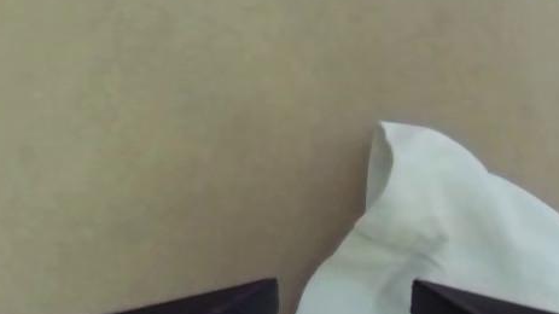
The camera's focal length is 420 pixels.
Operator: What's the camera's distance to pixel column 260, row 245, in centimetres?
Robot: I'd say 15.2 centimetres.
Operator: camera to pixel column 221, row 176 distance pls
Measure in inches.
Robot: That's 6.1 inches.
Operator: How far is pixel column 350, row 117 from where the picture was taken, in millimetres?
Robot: It's roughly 171 millimetres from the lens.
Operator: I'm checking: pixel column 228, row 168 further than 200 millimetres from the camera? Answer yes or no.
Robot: no
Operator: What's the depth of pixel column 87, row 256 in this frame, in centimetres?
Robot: 14.0 centimetres.
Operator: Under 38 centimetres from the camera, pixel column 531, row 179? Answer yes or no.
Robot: yes
